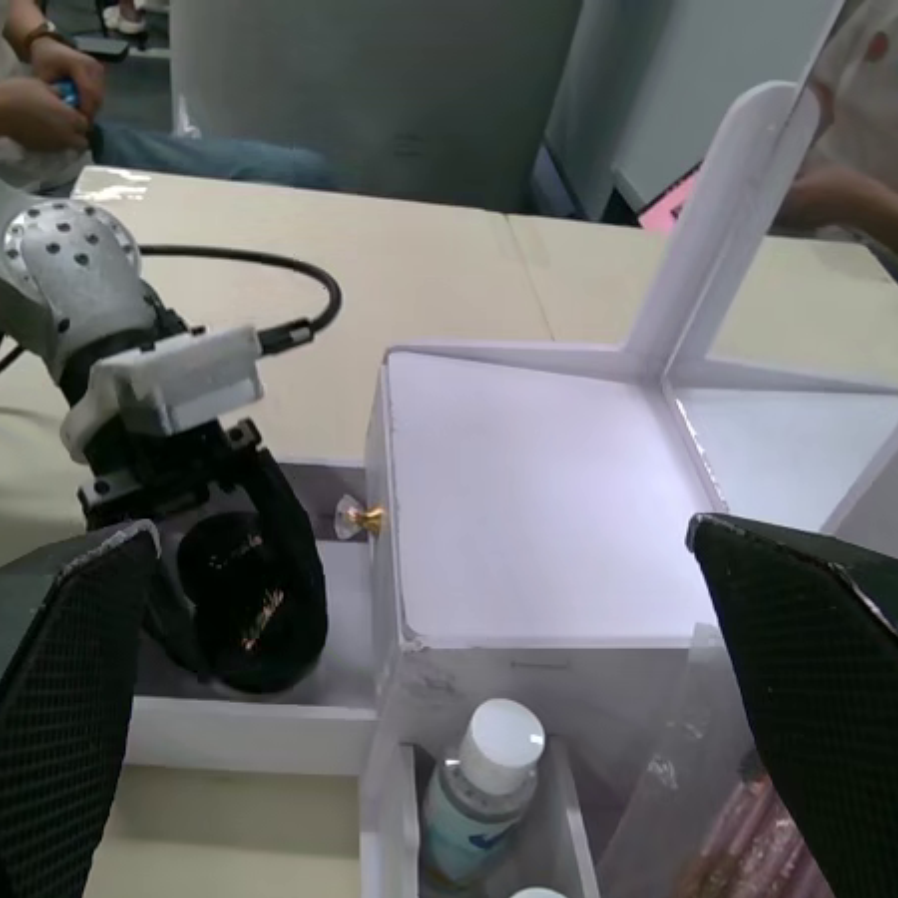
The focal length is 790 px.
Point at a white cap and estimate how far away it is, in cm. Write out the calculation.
Location: (501, 747)
Edge pixels: (479, 789), (521, 705)
Apparent span = √((521 − 479)² + (789 − 705)²) = 94 px
Real span ≈ 2.8 cm
Depth = focal length × real span / apparent span = 790 × 2.8 / 94 = 23.5 cm
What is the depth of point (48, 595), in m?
0.072
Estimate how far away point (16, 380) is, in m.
0.484
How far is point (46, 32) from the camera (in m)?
1.001
